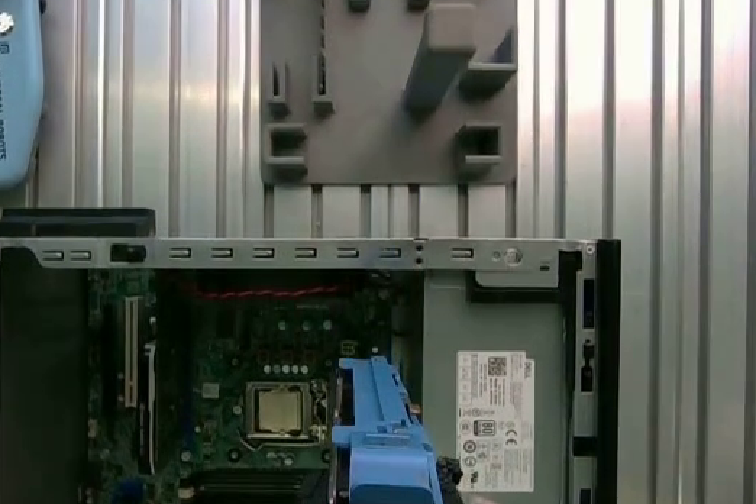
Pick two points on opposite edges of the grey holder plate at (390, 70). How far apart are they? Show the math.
Actual size ≈ 19.9 cm
Edge pixels: (261, 51), (514, 51)
Size in pixels = 514 − 261 = 253 px
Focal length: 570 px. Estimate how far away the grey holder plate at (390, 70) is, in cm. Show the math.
Distance from the camera = focal length × actual size / size in pixels = 570 × 19.9 / 253 = 44.8 cm
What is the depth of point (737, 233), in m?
0.465
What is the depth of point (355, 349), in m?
0.446
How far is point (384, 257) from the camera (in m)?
0.301
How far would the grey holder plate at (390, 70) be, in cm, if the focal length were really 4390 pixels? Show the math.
Distance from the camera = focal length × actual size / size in pixels = 4390 × 19.9 / 253 = 345.3 cm
